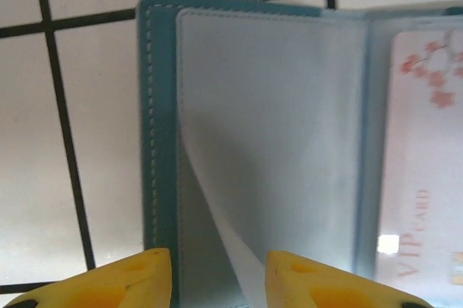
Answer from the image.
Q1. What distance separates the pale pocketed card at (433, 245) from the camera? Report lengths in centimetres.
A1. The image puts the pale pocketed card at a depth of 11.3 cm.

Q2. How far sideways must you move the gripper to be aligned with the pale pocketed card? Report lengths in centimetres.
A2. I need to move sideways to line up with the pale pocketed card, and the move is 7.3 cm to the right.

